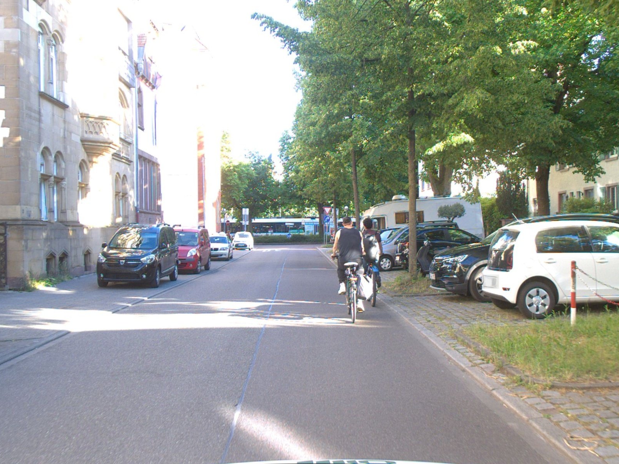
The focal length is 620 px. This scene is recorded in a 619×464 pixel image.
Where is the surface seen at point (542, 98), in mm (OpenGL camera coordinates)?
(7298, 3985, -19461)

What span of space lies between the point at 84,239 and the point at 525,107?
1476 cm

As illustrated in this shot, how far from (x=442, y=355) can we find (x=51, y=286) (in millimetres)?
13560

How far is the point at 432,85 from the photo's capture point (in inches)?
555

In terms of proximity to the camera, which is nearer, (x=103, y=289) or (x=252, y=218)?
(x=103, y=289)

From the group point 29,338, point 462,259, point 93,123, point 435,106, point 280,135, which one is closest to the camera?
point 29,338

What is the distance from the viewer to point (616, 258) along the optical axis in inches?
395

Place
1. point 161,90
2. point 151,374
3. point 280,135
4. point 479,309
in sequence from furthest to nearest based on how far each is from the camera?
point 280,135 → point 161,90 → point 479,309 → point 151,374

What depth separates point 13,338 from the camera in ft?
30.3

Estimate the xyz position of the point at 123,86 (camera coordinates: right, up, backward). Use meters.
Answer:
(-8.26, 6.16, -27.74)

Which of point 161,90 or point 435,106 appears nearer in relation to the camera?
point 435,106

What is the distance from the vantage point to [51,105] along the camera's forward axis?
19.0 metres

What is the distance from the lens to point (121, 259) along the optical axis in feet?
57.3

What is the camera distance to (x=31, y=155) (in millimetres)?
17541

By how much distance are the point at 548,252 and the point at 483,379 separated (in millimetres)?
4013

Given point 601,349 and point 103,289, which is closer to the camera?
point 601,349

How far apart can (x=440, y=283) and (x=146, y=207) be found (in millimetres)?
22216

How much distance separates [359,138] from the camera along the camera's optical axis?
2620cm

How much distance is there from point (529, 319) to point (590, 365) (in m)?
3.61

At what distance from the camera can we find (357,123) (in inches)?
1042

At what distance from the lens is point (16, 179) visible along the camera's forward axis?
16890 mm

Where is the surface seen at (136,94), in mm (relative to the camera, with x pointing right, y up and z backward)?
(-8278, 6272, -29893)

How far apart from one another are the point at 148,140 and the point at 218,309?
71.3 feet
